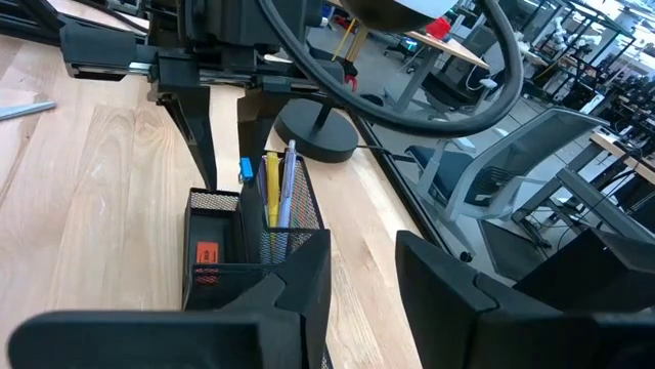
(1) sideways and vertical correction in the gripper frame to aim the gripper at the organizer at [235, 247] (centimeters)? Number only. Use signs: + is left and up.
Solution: (+10.8, -12.4)
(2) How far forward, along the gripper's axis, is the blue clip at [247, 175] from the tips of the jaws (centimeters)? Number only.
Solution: 14.0
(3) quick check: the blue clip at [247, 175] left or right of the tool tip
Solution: left
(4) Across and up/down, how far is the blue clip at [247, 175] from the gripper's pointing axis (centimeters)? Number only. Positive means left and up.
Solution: (+7.3, -2.5)
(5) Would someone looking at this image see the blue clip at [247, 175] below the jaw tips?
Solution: no
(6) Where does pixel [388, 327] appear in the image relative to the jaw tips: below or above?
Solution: below
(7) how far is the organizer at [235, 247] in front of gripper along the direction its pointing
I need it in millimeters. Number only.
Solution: 201
